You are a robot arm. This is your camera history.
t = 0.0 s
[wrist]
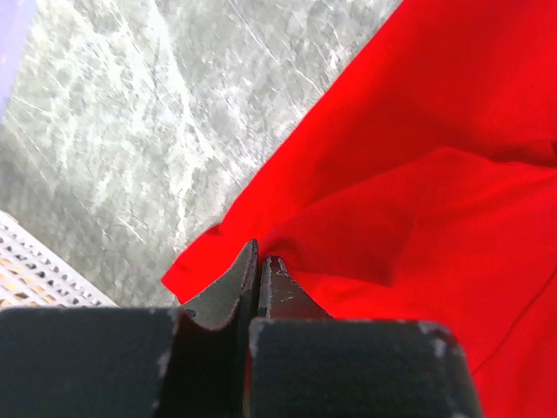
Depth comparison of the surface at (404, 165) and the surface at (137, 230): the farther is the surface at (137, 230).
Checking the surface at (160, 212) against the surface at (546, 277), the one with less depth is the surface at (546, 277).
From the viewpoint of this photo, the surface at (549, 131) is 17 cm away.
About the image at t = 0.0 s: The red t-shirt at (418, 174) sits 19 cm from the camera.
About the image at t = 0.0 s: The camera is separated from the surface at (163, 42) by 22 cm.
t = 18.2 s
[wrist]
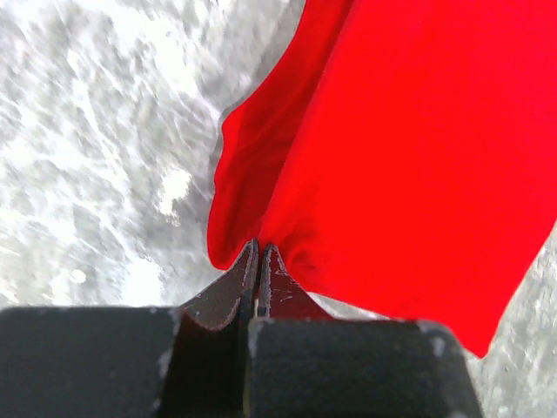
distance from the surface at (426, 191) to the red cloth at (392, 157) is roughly 3 cm
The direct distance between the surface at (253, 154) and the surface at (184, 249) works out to 7 cm.
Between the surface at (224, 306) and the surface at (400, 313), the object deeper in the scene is the surface at (400, 313).
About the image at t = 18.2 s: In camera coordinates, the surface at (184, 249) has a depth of 20 cm.
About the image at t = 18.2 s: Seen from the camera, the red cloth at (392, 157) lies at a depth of 22 cm.
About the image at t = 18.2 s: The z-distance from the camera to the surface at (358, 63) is 19 cm.
